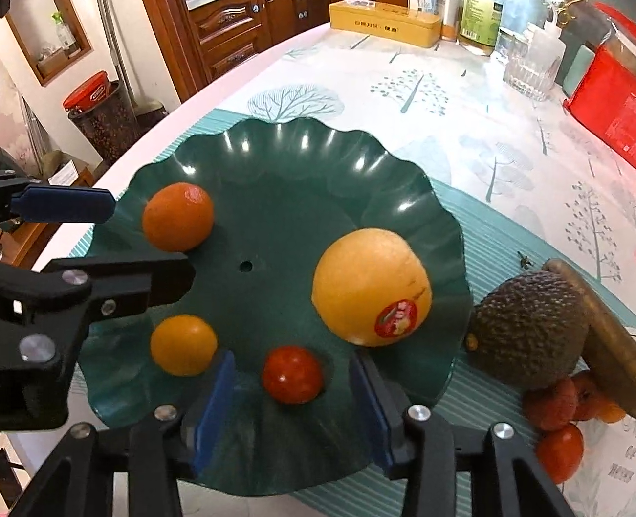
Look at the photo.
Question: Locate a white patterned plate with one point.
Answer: No white patterned plate in view, so I can't say.

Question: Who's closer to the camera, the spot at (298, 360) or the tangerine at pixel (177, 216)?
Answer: The spot at (298, 360)

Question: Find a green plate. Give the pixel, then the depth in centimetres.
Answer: (291, 161), 21cm

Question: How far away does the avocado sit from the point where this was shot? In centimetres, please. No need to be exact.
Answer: Roughly 11cm

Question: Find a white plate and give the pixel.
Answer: I can't tell, because I don't see any white plate.

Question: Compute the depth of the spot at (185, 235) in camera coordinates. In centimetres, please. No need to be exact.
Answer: Roughly 16cm

